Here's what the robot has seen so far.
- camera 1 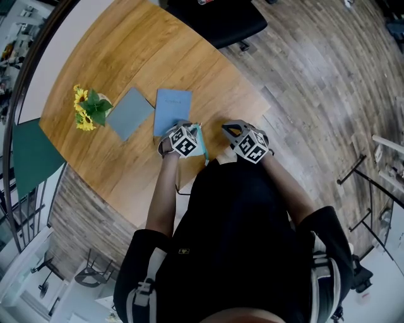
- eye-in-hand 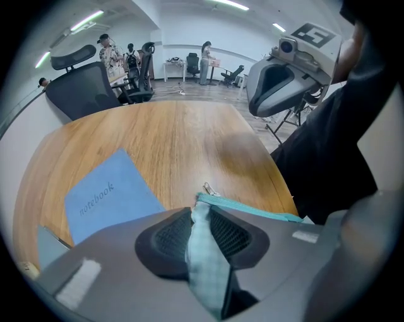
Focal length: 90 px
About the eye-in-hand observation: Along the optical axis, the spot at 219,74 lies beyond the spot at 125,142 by 292 centimetres.
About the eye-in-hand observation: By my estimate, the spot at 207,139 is 18 centimetres from the camera.
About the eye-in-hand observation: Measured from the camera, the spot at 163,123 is 20 centimetres away.
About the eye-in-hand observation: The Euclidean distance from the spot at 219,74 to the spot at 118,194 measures 478 centimetres.
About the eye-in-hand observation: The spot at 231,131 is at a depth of 21 centimetres.
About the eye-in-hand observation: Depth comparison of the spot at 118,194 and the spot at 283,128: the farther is the spot at 283,128.
